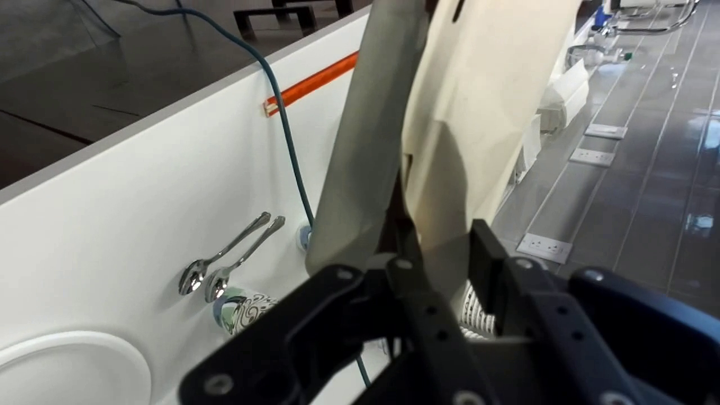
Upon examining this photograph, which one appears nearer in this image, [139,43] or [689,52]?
[139,43]

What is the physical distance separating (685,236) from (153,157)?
3.622 feet

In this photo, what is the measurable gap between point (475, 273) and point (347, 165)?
6.6cm

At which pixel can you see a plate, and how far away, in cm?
[73, 371], 44.6 cm

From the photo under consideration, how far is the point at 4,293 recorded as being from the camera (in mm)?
384

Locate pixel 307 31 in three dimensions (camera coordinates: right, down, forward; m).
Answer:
(-0.095, -0.299, 0.713)

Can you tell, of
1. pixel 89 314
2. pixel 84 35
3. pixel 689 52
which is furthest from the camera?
pixel 689 52

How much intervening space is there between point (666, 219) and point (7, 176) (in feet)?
4.143

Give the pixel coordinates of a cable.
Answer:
[287, 135]

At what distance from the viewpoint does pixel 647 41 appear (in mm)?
1872

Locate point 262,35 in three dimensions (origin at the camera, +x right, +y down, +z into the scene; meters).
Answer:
(-0.182, -0.307, 0.748)

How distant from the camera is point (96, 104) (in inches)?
24.27

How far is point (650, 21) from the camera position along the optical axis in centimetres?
204.6

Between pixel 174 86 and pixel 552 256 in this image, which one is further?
pixel 552 256

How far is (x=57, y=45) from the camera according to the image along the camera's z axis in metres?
1.048

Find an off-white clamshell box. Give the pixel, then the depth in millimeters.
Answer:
[495,84], 152 millimeters

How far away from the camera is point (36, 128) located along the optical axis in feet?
1.920

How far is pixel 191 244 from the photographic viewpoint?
0.528 metres

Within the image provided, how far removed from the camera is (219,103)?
51.3 cm

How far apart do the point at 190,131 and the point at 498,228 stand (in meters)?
0.832
